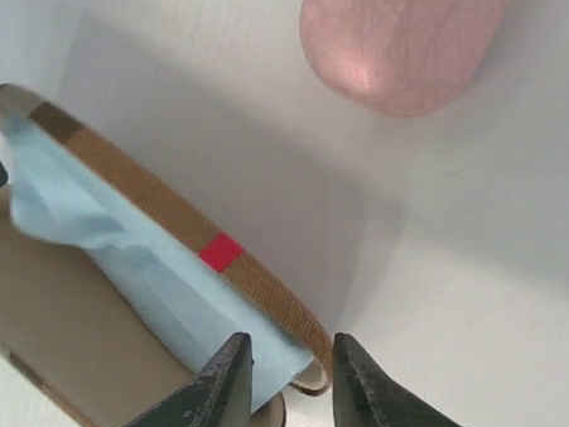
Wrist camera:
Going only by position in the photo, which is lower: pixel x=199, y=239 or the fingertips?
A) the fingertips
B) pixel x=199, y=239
A)
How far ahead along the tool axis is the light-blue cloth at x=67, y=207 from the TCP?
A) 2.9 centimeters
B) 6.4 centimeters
B)
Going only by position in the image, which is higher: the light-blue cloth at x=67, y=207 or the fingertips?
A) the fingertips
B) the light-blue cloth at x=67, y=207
B)
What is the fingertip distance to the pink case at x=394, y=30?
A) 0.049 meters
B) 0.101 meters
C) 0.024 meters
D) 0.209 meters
B)
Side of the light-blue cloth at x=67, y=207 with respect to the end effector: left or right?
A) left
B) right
A)
